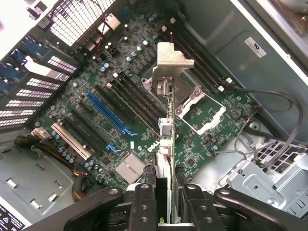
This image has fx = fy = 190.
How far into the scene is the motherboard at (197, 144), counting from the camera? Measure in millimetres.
It's roughly 354 millimetres from the lens.
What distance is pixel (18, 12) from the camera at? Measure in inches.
13.6 inches or so.
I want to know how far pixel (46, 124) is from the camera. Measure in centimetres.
Roughly 34.3 centimetres.
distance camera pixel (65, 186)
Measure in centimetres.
Roughly 30.0 centimetres.
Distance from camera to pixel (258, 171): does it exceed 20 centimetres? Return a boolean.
True
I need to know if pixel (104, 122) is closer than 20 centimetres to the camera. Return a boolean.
False
